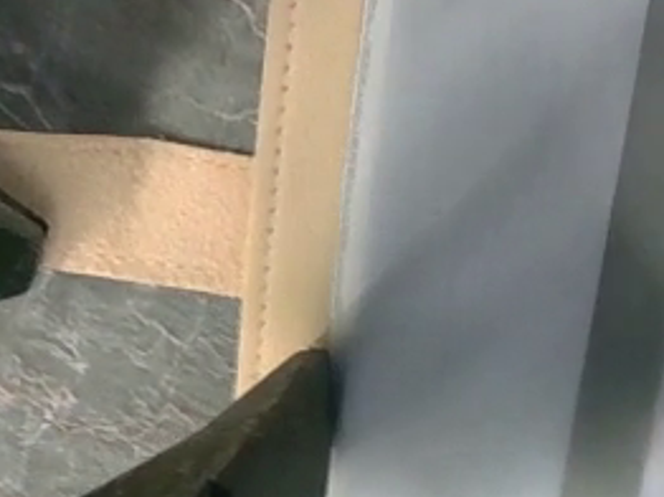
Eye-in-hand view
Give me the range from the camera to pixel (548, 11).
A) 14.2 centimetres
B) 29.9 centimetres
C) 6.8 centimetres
A
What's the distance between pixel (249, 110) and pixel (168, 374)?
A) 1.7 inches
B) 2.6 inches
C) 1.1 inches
A
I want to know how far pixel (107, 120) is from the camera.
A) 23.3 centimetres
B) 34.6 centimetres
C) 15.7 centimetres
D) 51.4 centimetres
C
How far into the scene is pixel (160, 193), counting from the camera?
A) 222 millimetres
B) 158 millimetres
B
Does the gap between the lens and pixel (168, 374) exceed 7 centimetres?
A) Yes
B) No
A
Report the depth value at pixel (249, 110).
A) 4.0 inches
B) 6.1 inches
B
